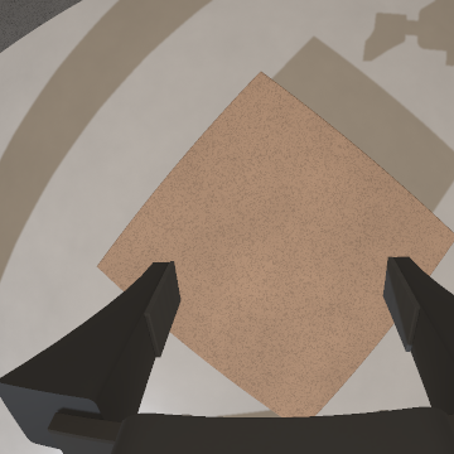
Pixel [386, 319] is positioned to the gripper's right.
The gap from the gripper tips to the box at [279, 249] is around 131 millimetres.
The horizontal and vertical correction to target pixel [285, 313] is 4 millimetres right and 90 millimetres down.
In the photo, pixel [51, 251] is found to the left of the gripper.
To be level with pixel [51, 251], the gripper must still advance 188 millimetres.
